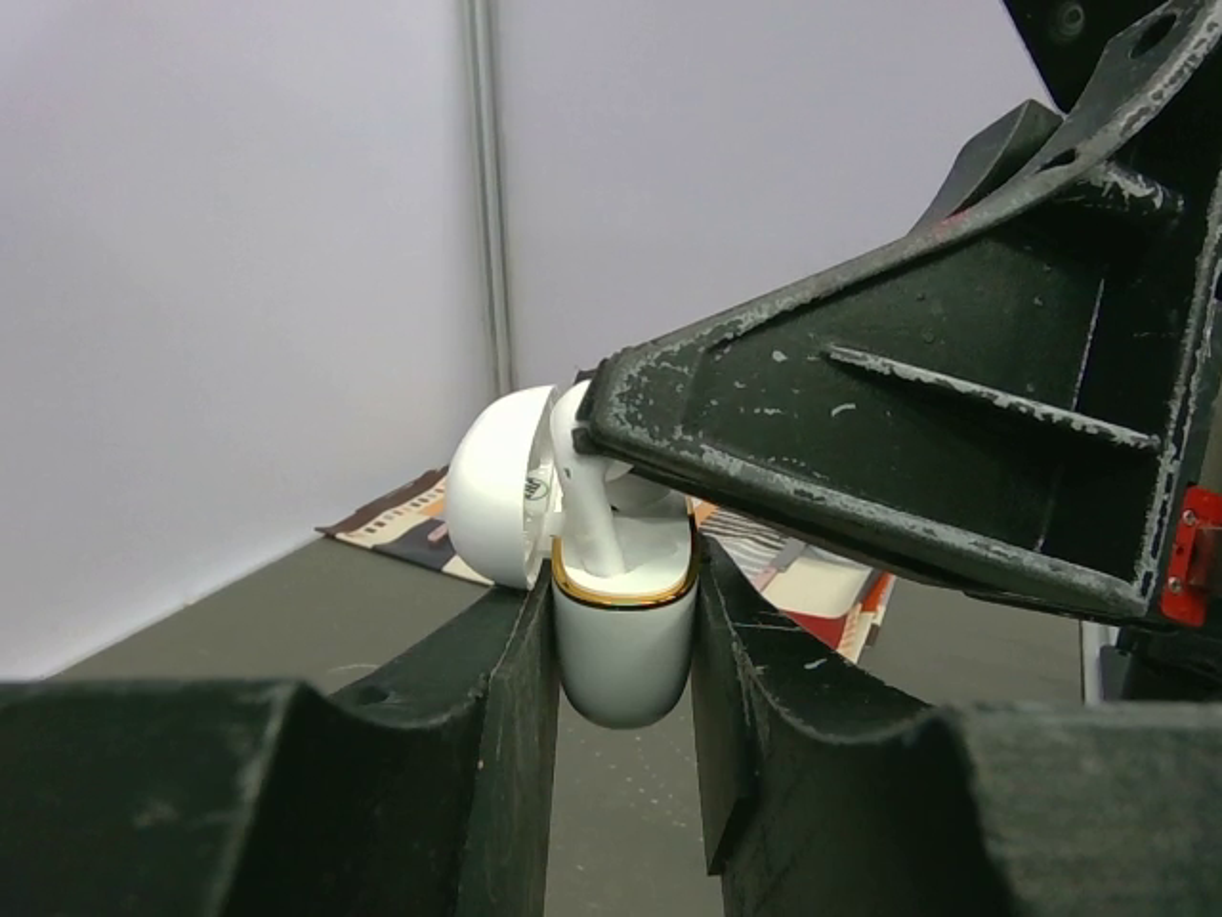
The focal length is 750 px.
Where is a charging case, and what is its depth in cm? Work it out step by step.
Location: (527, 501)
Opposite edges: (485, 411), (686, 678)
Size in pixels = sqrt((686 - 485)^2 + (678 - 411)^2) = 334 px
True size: about 5.2 cm
Depth = focal length * true size / size in pixels = 750 * 5.2 / 334 = 11.7 cm
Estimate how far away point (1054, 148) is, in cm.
12.0
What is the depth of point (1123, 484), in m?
0.107
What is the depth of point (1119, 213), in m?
0.113
